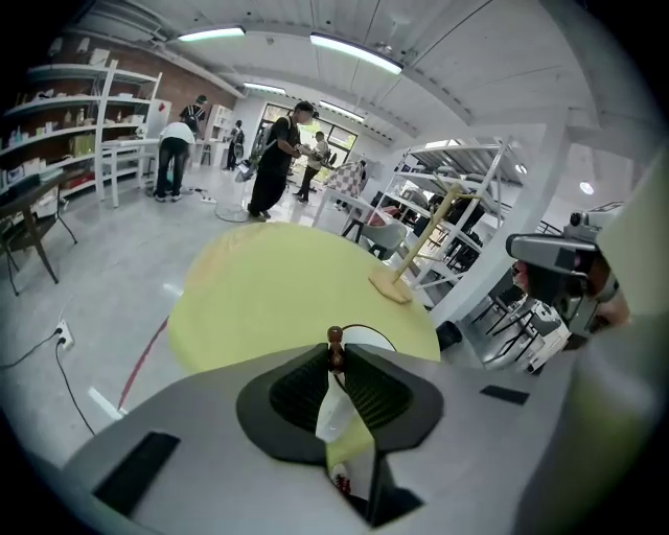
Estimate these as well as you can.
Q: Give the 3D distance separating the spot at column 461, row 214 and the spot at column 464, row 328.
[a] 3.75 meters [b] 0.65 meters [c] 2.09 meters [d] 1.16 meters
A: [d] 1.16 meters
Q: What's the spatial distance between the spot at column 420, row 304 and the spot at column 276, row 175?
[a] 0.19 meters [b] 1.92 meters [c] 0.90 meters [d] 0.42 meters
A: [b] 1.92 meters
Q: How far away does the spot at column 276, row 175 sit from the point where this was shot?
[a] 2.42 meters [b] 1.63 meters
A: [b] 1.63 meters
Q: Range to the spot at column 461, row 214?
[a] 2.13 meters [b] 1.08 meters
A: [b] 1.08 meters
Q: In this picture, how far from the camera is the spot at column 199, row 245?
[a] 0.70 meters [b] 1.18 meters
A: [b] 1.18 meters
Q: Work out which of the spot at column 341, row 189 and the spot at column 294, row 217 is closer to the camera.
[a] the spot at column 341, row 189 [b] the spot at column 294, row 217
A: [a] the spot at column 341, row 189
